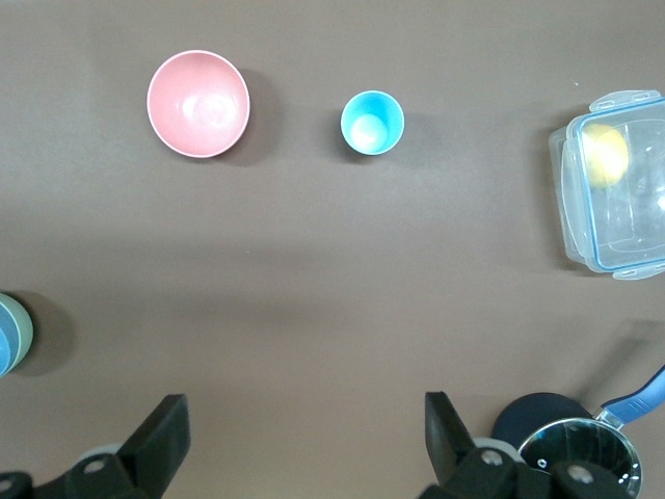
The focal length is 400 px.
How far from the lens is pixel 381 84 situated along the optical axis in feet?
1.809

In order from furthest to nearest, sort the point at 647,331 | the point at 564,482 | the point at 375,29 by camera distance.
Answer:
the point at 647,331 → the point at 375,29 → the point at 564,482

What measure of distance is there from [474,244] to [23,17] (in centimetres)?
70.8

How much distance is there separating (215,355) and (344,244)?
26.0cm

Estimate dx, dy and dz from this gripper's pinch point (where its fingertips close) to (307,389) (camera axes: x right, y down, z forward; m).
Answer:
(-0.032, 0.152, 0.450)

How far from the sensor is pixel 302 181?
0.573 metres

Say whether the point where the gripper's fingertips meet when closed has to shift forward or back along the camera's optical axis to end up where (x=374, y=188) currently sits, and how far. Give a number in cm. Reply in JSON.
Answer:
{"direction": "forward", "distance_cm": 40.7}

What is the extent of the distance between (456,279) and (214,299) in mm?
359

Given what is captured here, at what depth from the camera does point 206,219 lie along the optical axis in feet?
1.921

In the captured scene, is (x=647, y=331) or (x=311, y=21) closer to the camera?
(x=311, y=21)

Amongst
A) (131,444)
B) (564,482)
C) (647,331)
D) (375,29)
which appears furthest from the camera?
(647,331)

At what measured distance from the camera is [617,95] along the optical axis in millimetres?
533

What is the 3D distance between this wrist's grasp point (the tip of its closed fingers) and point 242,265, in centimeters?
44.8

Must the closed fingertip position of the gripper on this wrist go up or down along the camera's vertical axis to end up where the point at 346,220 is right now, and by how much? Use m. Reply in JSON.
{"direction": "up", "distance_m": 0.103}

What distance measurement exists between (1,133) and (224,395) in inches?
19.91

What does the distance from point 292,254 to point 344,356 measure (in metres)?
0.172

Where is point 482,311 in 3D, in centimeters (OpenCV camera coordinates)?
(21.7, 8.8, 58.9)

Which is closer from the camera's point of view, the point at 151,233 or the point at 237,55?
the point at 237,55

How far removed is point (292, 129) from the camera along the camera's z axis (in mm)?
564

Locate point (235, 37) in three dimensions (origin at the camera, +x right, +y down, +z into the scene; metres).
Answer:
(-0.137, -0.294, 0.550)

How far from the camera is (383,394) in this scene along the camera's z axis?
611 mm

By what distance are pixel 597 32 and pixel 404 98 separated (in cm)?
26.9

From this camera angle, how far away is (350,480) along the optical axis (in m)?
0.633

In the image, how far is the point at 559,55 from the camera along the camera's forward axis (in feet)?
1.765

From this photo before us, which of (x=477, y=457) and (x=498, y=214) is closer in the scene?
(x=477, y=457)

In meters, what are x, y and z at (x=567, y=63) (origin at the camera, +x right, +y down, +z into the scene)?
(0.315, -0.254, 0.539)

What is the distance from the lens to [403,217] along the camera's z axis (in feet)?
1.886
